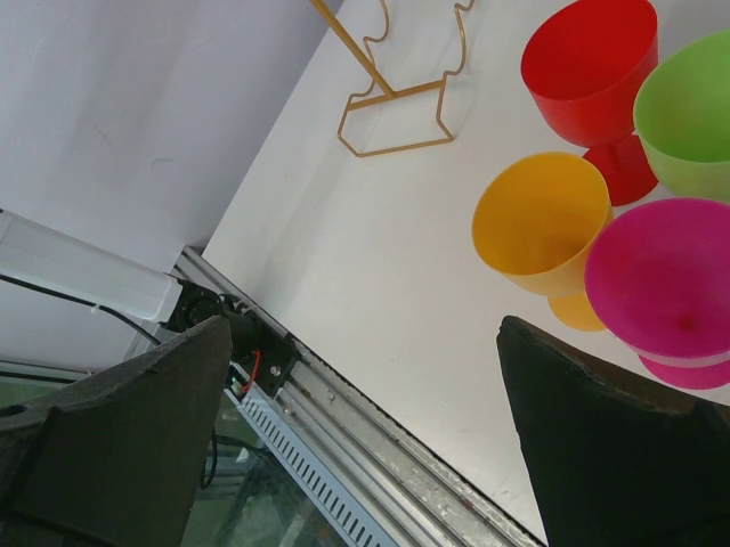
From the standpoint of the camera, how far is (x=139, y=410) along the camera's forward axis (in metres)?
0.089

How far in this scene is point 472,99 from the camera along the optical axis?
0.551 meters

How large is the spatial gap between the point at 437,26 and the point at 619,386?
2.180ft

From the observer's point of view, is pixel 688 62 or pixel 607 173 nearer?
pixel 688 62

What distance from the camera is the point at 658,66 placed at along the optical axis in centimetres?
25.7

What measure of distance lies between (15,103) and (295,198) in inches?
15.99

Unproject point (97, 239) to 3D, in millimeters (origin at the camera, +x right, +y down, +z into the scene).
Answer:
(-460, -56, 748)

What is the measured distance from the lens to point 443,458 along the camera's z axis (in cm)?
42.4

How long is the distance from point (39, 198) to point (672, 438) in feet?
2.724

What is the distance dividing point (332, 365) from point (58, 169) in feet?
1.727

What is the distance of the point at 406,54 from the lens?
0.653m

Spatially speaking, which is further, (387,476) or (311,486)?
(311,486)

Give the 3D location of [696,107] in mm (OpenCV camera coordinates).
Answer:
(206, -104, 277)

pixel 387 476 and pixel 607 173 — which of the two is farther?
pixel 387 476

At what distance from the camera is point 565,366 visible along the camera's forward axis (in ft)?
0.327

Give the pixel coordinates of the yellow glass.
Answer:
(542, 222)

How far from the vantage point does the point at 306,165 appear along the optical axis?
0.710 meters

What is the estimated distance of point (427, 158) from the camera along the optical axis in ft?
1.849
